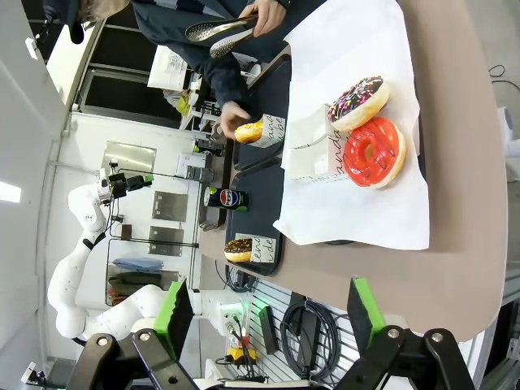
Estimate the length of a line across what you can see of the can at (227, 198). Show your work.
Physical span ~ 11.8 cm
Endpoints: (204, 196), (248, 201)
Span in pixels = sqrt((248 - 204)**2 + (201 - 196)**2) = 44 px
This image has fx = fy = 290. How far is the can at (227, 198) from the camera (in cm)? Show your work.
Distance from the camera = focal length * physical span / span in pixels = 290 * 11.8 / 44 = 77.8 cm
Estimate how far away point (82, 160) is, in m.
3.201
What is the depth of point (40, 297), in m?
2.808
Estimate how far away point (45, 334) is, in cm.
280.6
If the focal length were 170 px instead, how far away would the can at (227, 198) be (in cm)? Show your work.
Distance from the camera = focal length * physical span / span in pixels = 170 * 11.8 / 44 = 45.6 cm
